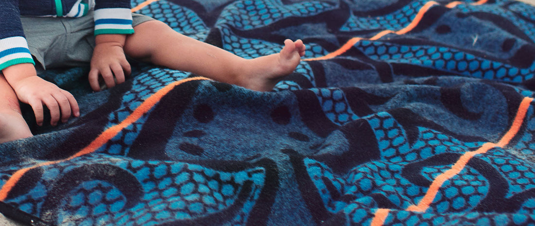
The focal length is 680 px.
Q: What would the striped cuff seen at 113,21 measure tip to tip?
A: 61 millimeters
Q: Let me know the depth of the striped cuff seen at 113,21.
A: 1119 millimeters
